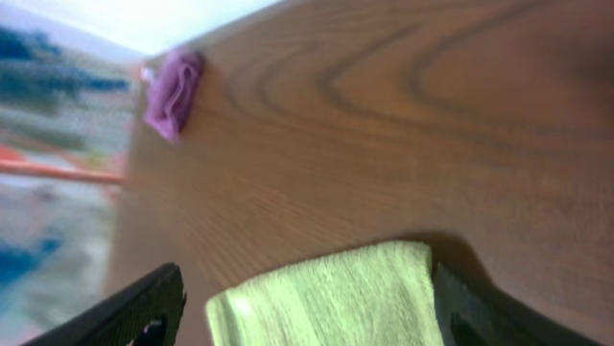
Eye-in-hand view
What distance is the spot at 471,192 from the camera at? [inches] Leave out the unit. 7.1
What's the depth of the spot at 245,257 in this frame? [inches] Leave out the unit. 13.6
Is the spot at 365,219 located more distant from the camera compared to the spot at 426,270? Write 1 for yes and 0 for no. 1
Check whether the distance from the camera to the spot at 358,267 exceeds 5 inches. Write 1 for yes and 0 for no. 1
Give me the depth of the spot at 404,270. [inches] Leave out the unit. 8.0
